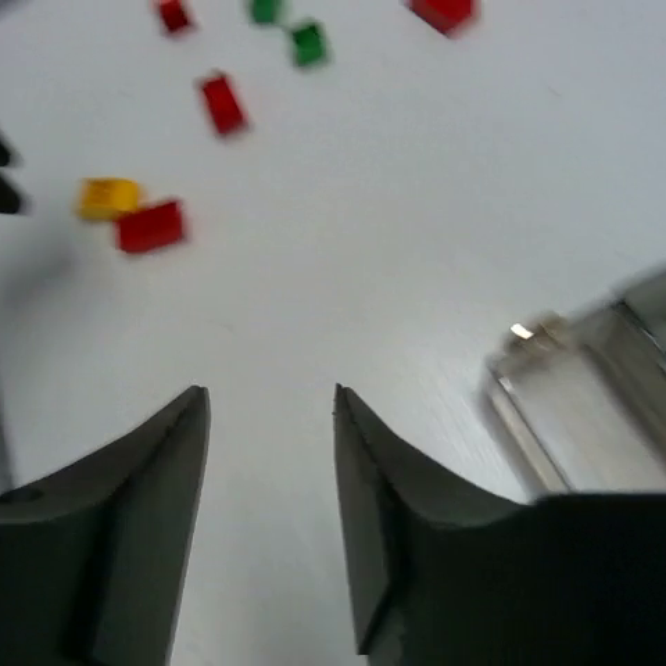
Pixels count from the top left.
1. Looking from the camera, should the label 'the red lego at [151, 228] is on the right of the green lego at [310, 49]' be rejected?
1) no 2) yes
2) yes
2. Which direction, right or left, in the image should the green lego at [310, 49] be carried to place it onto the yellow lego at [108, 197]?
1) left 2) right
1) left
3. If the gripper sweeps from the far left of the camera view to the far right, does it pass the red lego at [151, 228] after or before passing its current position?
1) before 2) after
1) before
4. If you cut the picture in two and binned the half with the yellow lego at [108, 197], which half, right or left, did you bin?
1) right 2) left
2) left
